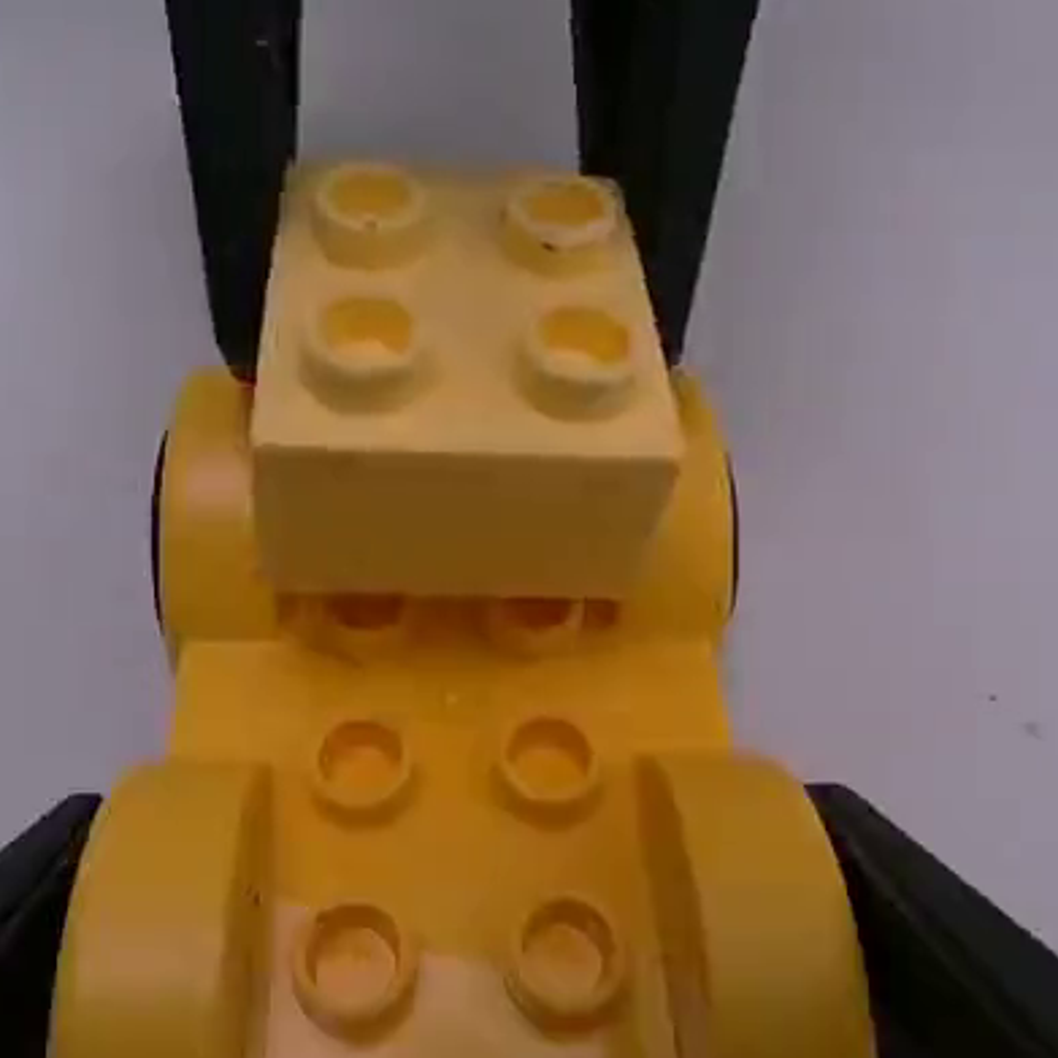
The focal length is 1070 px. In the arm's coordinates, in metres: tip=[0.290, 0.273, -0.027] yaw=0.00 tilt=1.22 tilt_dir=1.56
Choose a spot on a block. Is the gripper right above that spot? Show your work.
Block: pixel (464, 426)
Going straight down, the gripper lands at: (468, 853)
Gap right in the picture ≈ -0.002 m
Gap up in the picture ≈ 0.017 m
Picture right, in the arm's axes = (cos(yaw), sin(yaw)) = (cos(0.00), sin(0.00)) = (1.000, 0.000)
Picture up, in the arm's axes = (-sin(yaw), cos(yaw)) = (0.000, 1.000)
Move = gap right × picture right + gap up × picture up = -0.002 × (1.000, 0.000) + 0.017 × (0.000, 1.000) = (-0.002, 0.017) m
Goal = tip + move = (0.290, 0.273) + (-0.002, 0.017) = (0.288, 0.290) m
Distance to move = √((-0.002)² + 0.017²) = 0.017 m
Lined up (within 0.02 m)? 0.017 < 0.02, so yes
